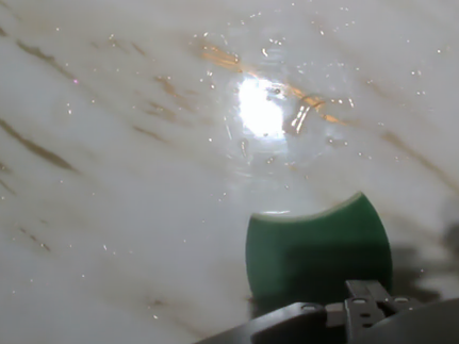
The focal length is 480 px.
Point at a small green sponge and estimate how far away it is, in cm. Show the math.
Position in the image: (314, 251)
Edge pixels: (247, 268), (386, 239)
Apparent size = √((386 - 247)² + (268 - 239)²) = 142 px
True size ≈ 10.3 cm
Depth = focal length × true size / apparent size = 480 × 10.3 / 142 = 34.8 cm
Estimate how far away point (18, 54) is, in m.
0.357
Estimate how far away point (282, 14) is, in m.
0.356
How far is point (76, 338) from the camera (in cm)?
35.9
